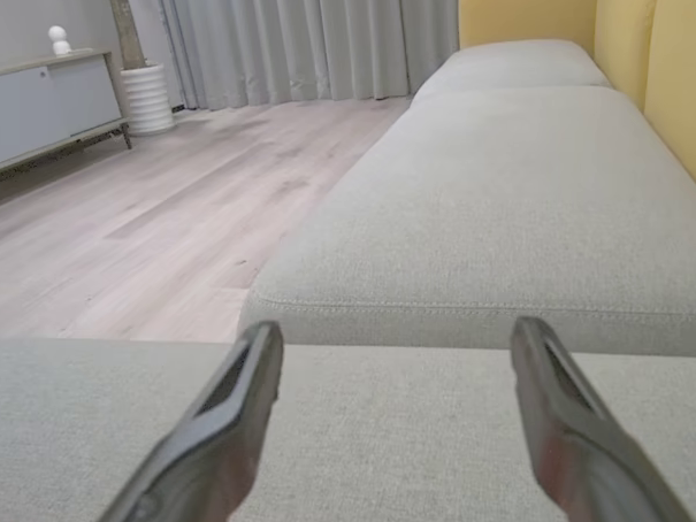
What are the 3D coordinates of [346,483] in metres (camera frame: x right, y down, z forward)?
(-0.001, 0.118, 0.295)

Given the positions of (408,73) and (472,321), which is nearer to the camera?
(472,321)

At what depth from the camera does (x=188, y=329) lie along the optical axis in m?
1.263

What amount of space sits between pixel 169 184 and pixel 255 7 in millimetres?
1828

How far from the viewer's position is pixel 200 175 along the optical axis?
2437mm

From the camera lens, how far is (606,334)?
1.643ft

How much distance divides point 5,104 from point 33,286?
114.9 cm

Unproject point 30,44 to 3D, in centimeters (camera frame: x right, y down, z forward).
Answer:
(-155.3, -106.2, 292.5)

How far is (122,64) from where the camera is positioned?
132.12 inches

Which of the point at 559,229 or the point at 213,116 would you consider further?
the point at 213,116

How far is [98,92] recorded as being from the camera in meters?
2.857

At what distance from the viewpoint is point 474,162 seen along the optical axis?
2.751 feet

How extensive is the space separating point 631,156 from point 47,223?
6.407 feet

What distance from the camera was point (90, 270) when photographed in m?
1.639

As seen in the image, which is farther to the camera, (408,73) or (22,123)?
(408,73)

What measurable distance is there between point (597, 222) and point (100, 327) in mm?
1120

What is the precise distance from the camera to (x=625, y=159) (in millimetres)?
813

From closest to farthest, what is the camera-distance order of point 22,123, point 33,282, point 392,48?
point 33,282 < point 22,123 < point 392,48

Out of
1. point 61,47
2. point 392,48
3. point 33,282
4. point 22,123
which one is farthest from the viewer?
point 392,48

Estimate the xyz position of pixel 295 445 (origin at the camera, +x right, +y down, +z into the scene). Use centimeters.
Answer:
(-3.1, 10.8, 32.9)

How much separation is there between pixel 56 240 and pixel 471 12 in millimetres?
1952

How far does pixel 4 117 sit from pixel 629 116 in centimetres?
232.1

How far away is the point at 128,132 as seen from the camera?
3111 mm
